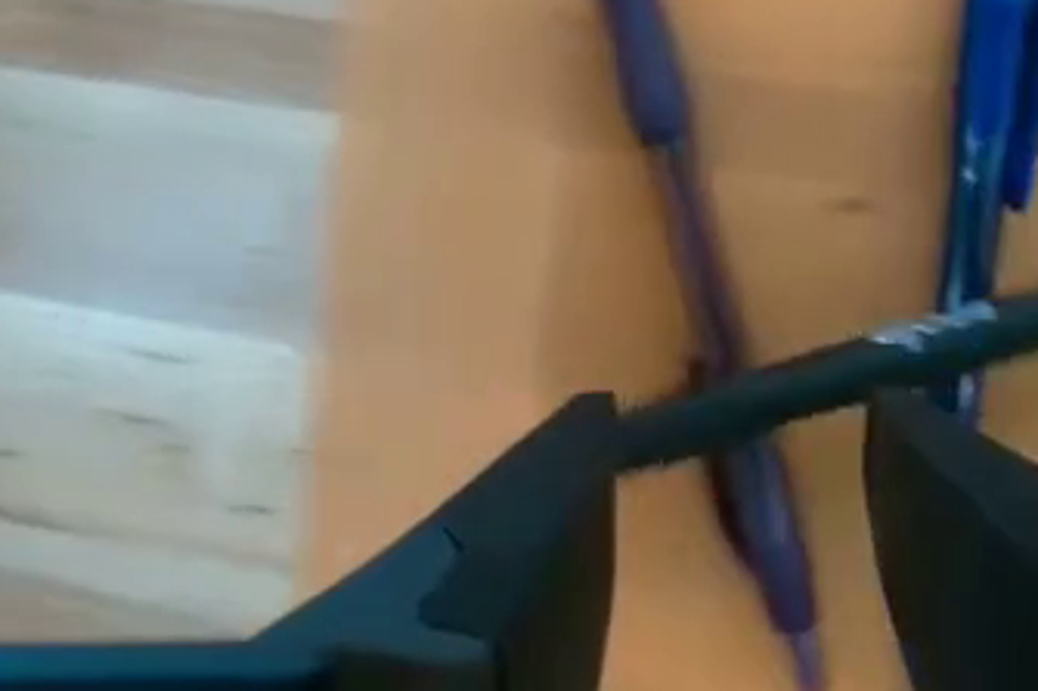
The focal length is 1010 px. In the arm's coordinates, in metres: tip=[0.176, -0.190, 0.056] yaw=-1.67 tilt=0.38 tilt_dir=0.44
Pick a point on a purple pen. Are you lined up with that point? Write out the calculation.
Purple pen: pixel (695, 280)
Where the gripper would land: (790, 368)
Gap right in the picture ≈ -0.018 m
Gap up in the picture ≈ 0.012 m
Picture right, in the arm's axes = (cos(yaw), sin(yaw)) = (cos(-1.67), sin(-1.67)) = (-0.099, -0.995)
Picture up, in the arm's axes = (-sin(yaw), cos(yaw)) = (0.995, -0.099)
Move = gap right * picture right + gap up * picture up = -0.018 * (-0.099, -0.995) + 0.012 * (0.995, -0.099) = (0.014, 0.017) m
Target = tip + move = (0.176, -0.190) + (0.014, 0.017) = (0.190, -0.173) m
Distance to move = sqrt(0.014^2 + 0.017^2) = 0.022 m
Lined up (within 0.02 m)? 0.022 >= 0.02, so no
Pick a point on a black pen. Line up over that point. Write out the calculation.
Black pen: pixel (1008, 330)
Where the gripper would land: (790, 368)
Gap right in the picture ≈ 0.034 m
Gap up in the picture ≈ 0.005 m
Picture right, in the arm's axes = (cos(yaw), sin(yaw)) = (cos(-1.67), sin(-1.67)) = (-0.099, -0.995)
Picture up, in the arm's axes = (-sin(yaw), cos(yaw)) = (0.995, -0.099)
Move = gap right * picture right + gap up * picture up = 0.034 * (-0.099, -0.995) + 0.005 * (0.995, -0.099) = (0.002, -0.034) m
Target = tip + move = (0.176, -0.190) + (0.002, -0.034) = (0.178, -0.224) m
Distance to move = sqrt(0.002^2 + (-0.034)^2) = 0.034 m
Lined up already (within 0.02 m)? 0.034 >= 0.02, so no
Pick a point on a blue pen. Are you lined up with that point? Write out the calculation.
Blue pen: pixel (989, 51)
Where the gripper would land: (790, 368)
Gap right in the picture ≈ 0.030 m
Gap up in the picture ≈ 0.049 m
Picture right, in the arm's axes = (cos(yaw), sin(yaw)) = (cos(-1.67), sin(-1.67)) = (-0.099, -0.995)
Picture up, in the arm's axes = (-sin(yaw), cos(yaw)) = (0.995, -0.099)
Move = gap right * picture right + gap up * picture up = 0.030 * (-0.099, -0.995) + 0.049 * (0.995, -0.099) = (0.046, -0.035) m
Target = tip + move = (0.176, -0.190) + (0.046, -0.035) = (0.222, -0.225) m
Distance to move = sqrt(0.046^2 + (-0.035)^2) = 0.058 m
Lined up (within 0.02 m)? 0.058 >= 0.02, so no
